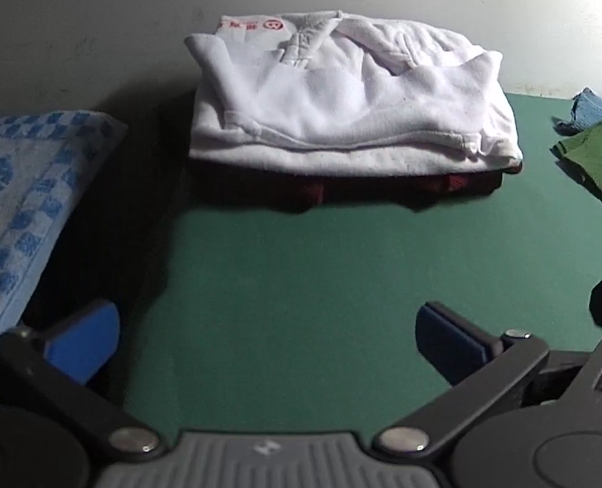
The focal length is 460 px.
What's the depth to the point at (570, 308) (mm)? About 302 millimeters from the camera.
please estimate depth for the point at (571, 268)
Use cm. I'd say 32.9 centimeters.
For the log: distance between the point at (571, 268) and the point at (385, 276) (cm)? Somewhere around 16.0 centimeters.
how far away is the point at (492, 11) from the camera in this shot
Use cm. Roughly 44.9 centimeters.
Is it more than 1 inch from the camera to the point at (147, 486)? yes
